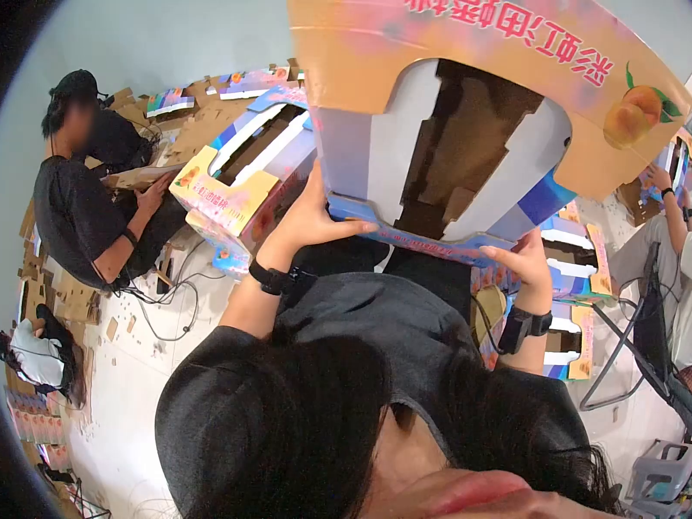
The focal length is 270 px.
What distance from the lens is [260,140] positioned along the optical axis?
608 mm

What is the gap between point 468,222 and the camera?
27.5cm

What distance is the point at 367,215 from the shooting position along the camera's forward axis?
332mm

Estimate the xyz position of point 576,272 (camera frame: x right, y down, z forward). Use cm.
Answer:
(65.7, 4.1, 54.6)

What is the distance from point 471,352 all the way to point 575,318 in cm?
53.8

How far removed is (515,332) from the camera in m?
0.297

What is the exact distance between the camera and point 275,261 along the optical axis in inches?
13.98

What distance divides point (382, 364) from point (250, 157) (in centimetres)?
54.9

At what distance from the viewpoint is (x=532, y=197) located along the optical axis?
0.191m

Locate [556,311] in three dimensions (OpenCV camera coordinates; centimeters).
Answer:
(63.7, 16.6, 61.2)

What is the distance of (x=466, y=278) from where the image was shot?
1.505 ft

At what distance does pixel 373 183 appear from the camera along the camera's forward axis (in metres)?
0.268

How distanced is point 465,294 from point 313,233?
0.302m

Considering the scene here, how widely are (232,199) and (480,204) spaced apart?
1.334ft

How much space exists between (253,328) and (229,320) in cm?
4.1

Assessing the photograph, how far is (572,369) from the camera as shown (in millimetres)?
532

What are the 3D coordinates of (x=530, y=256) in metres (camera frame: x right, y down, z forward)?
(0.240, -0.003, 0.286)
